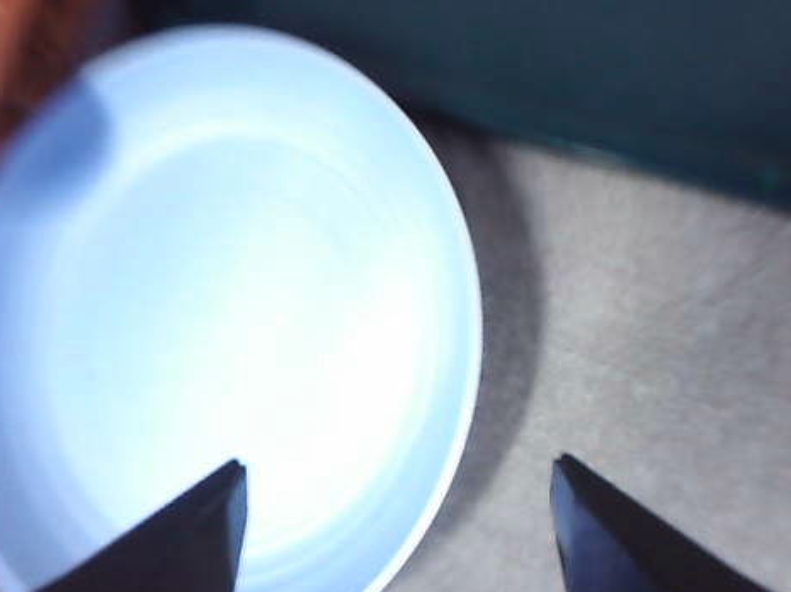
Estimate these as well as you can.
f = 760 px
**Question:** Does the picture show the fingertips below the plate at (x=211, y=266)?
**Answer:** Yes.

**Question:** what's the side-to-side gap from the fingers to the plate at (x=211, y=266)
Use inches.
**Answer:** Best guess: 2.6 in to the left.

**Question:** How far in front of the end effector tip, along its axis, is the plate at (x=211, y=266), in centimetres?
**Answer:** Looks like 15.3 cm.

